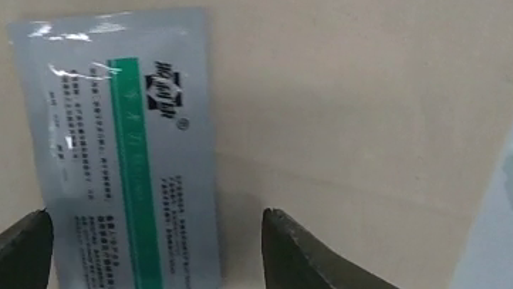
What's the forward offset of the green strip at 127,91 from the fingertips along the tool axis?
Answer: 1.0 in
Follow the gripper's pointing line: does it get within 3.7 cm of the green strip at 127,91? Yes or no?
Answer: yes
